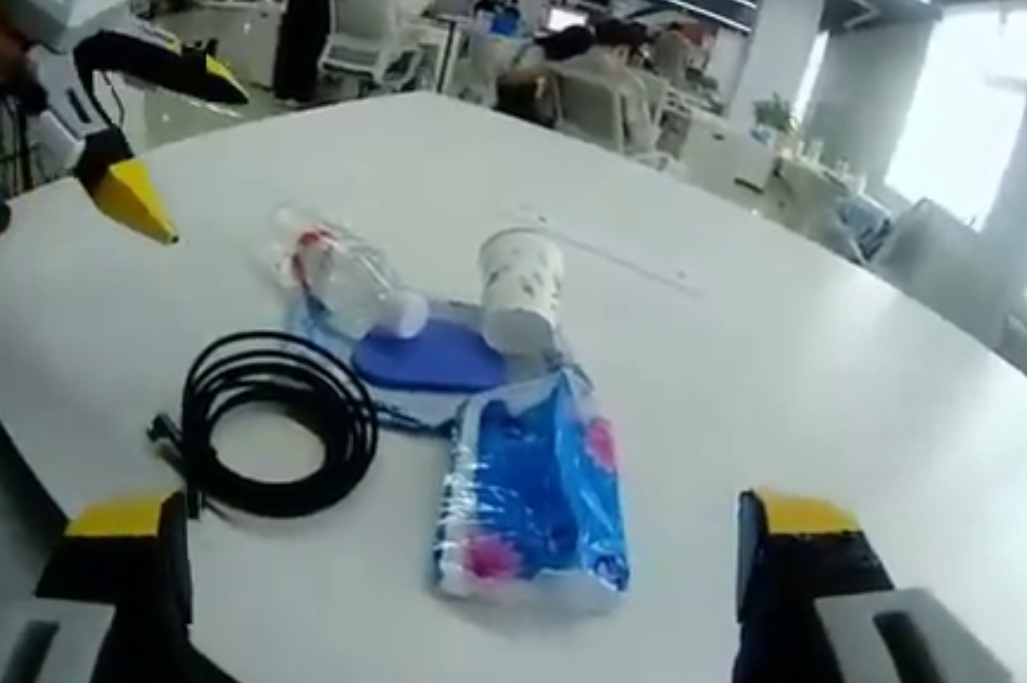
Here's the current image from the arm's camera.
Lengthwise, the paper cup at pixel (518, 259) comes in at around 99 millimeters.
